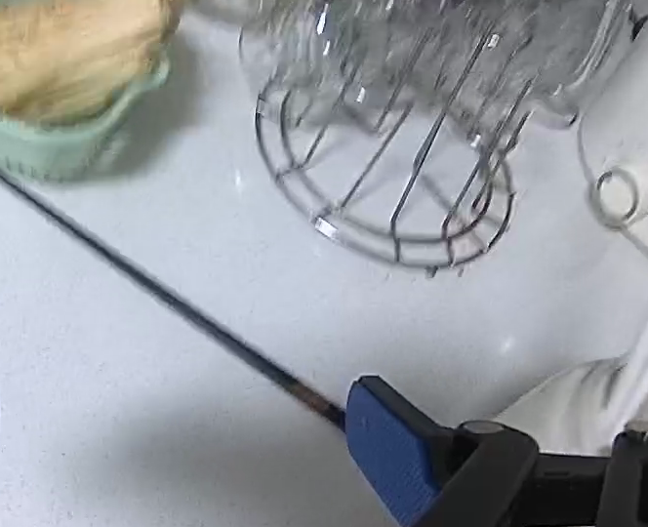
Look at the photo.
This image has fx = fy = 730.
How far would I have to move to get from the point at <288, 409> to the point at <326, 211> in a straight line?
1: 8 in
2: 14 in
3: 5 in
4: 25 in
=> 3
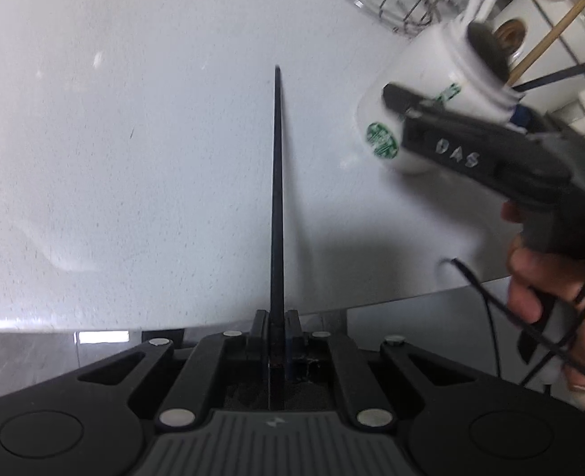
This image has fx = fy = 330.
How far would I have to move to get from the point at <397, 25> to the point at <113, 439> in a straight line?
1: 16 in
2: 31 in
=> 1
